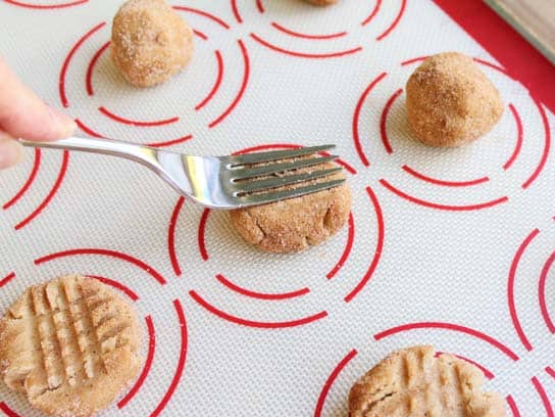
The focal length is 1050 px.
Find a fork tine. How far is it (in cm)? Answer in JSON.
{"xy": [287, 193], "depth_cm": 46.2}
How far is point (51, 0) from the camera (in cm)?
53.5
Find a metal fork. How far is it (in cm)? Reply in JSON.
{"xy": [219, 170], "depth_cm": 46.5}
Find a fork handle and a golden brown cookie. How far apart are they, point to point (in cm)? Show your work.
Fork handle: at (102, 148), depth: about 42.9 cm
Golden brown cookie: at (296, 218), depth: about 46.0 cm
Gap across the image: about 8.2 cm
Depth gap = 46.0 - 42.9 = 3.1 cm
Straight-line distance = sqrt(gap across the image^2 + depth gap^2) = sqrt(8.2^2 + 3.1^2) = 8.8 cm
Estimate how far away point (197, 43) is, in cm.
52.4
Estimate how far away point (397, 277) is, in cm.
46.7
